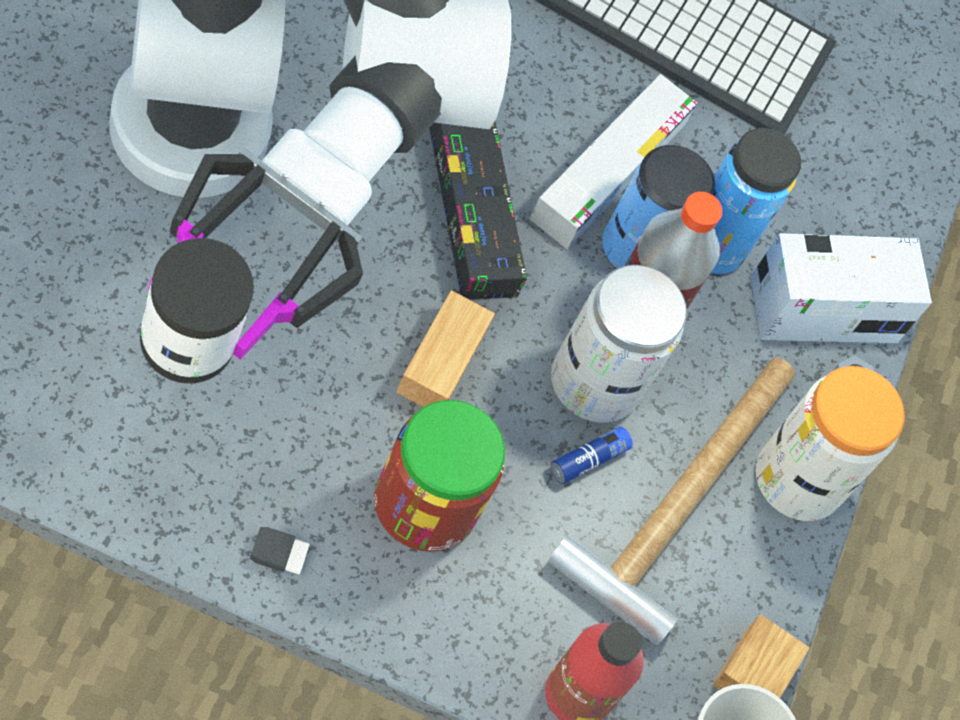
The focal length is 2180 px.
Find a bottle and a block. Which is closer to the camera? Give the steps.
Bottle: at (595, 672), depth ≈ 161.6 cm
Block: at (445, 351), depth ≈ 178.4 cm
Compare the depths: 161.6 < 178.4
Answer: bottle
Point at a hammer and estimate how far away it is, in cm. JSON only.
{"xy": [670, 514], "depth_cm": 177.0}
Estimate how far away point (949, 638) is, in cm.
276.8
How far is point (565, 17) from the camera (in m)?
2.01
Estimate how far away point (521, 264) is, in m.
1.84
